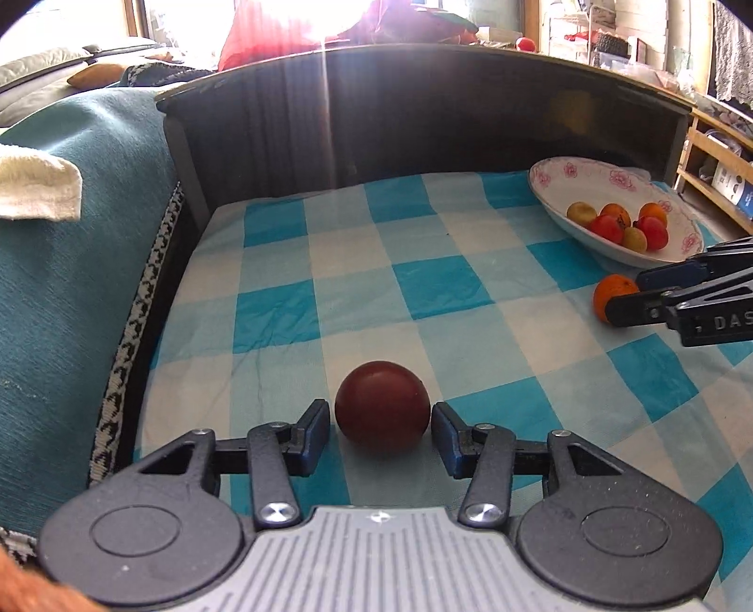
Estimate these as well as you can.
Tell me whether the checkered cloth located at (452,292) has to head closer to the camera or farther from the camera to reach the dark red fruit located at (382,407). Format: JSON
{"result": "closer"}

If the fingers spread to 6 centimeters, is the dark red fruit located at (382,407) too wide for them? Format: JSON
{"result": false}

Direction in the image for moving the dark red fruit located at (382,407) to the checkered cloth located at (452,292)? Answer up or down. Format: JSON
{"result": "up"}

